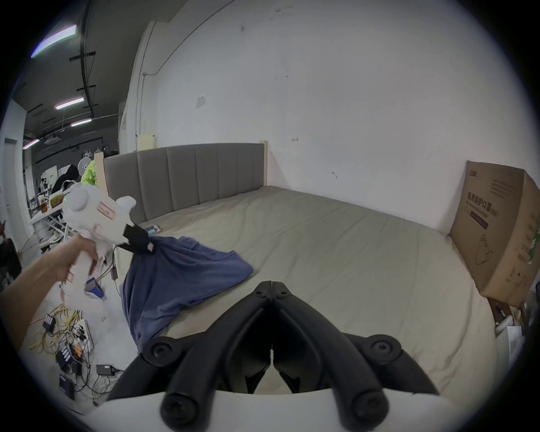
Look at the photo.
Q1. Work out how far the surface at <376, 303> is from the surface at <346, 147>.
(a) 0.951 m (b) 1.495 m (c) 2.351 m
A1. (a) 0.951 m

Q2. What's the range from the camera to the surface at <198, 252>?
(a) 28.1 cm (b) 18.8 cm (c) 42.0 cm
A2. (c) 42.0 cm

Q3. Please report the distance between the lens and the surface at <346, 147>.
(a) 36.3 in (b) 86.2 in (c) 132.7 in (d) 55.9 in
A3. (a) 36.3 in

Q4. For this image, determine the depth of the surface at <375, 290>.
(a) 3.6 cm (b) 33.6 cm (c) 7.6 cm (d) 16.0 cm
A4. (b) 33.6 cm

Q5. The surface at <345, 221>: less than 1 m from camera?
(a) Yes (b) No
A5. (a) Yes

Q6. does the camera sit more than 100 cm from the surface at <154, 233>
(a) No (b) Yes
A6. (a) No

